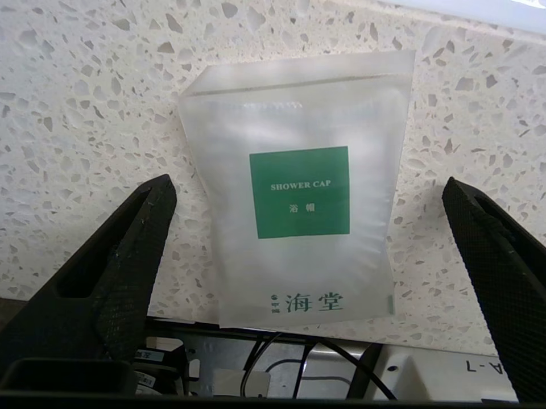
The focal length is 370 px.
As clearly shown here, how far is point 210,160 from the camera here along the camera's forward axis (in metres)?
0.112

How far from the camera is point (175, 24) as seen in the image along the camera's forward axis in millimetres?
105

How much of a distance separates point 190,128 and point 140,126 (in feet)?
0.066

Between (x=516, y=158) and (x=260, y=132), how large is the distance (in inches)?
3.43

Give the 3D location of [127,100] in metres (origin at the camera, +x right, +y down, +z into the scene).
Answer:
(-0.045, -0.032, 0.115)

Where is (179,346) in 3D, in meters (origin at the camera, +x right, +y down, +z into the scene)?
(-0.089, 0.135, 0.349)

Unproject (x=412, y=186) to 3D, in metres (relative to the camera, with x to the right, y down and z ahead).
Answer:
(0.048, -0.006, 0.128)

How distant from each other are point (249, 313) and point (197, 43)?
0.303 ft

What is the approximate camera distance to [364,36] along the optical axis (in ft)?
0.348

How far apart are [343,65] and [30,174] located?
10.8 cm

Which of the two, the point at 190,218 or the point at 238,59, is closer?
the point at 238,59

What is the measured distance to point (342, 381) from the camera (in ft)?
1.193

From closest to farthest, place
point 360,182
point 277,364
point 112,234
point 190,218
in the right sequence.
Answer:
1. point 112,234
2. point 360,182
3. point 190,218
4. point 277,364

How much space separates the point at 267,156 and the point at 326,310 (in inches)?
2.43

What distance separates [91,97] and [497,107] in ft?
0.416

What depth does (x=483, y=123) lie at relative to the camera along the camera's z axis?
0.117 m

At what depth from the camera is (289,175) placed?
0.363 feet

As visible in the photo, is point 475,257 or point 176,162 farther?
point 176,162

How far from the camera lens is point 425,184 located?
12.8 cm

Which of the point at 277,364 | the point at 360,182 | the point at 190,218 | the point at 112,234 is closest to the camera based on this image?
the point at 112,234

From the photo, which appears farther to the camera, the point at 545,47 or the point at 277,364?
the point at 277,364

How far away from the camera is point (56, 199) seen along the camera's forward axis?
131 millimetres

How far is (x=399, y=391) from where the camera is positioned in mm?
367
